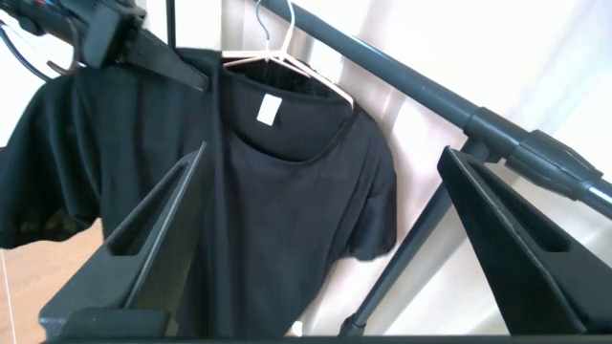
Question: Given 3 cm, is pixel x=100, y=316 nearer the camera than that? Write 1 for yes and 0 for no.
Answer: 0

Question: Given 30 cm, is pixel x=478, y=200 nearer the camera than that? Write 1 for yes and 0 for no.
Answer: 1

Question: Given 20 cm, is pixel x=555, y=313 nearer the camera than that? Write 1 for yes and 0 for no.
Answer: 1

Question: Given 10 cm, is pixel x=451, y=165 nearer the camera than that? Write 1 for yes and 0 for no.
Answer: 0

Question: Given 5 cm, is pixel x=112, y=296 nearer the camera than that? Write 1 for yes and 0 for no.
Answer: 0

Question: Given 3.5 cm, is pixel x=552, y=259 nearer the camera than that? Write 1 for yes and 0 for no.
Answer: 0

